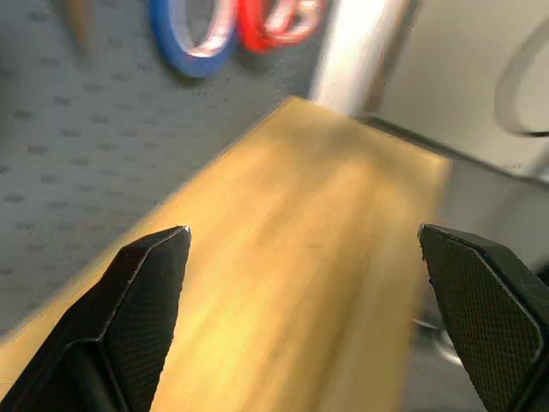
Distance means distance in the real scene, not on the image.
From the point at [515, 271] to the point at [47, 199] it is 28.6 centimeters.
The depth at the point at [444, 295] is 8.9 centimeters.
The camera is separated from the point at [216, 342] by 27.4 centimeters.
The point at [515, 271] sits 6.9 centimeters from the camera.
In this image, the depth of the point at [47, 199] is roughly 25.2 centimeters.
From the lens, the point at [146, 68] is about 27.7 centimeters away.
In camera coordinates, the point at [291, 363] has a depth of 27.1 centimeters.
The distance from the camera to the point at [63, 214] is 27.1 centimeters.
